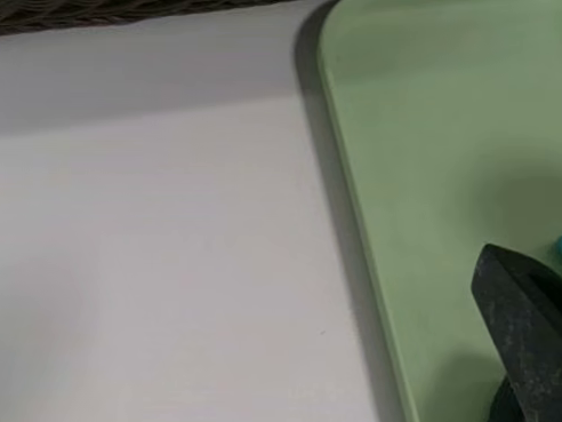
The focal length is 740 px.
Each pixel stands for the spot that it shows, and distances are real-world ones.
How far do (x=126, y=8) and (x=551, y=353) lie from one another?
0.863 ft

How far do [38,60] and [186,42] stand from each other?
0.221ft

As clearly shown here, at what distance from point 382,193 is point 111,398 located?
14.2 centimetres

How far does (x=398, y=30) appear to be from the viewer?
359mm

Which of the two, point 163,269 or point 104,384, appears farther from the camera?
point 163,269

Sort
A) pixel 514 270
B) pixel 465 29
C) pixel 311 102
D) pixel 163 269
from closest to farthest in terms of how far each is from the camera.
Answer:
pixel 514 270 < pixel 163 269 < pixel 311 102 < pixel 465 29

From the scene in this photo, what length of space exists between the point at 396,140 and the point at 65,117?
0.470ft

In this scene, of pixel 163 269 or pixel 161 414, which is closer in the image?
pixel 161 414

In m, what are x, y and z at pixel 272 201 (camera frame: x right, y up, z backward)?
(-0.005, 0.003, -0.317)

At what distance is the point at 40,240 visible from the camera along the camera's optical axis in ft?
0.95

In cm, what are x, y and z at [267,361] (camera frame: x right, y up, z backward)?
(-0.6, -6.0, -29.1)

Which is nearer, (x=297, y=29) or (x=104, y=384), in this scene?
(x=104, y=384)

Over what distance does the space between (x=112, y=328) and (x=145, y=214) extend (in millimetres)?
51

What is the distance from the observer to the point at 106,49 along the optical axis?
0.33 meters

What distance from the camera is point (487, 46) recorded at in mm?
365

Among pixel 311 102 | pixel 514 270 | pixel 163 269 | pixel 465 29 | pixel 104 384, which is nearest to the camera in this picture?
pixel 514 270

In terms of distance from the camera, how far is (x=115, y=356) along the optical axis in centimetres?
27.9

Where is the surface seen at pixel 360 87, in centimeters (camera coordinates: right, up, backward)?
(3.3, 5.3, -34.3)

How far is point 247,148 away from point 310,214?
40 millimetres

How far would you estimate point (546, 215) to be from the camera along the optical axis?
0.34m

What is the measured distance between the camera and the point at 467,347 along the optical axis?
0.31m

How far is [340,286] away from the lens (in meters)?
0.31

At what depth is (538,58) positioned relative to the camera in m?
0.37
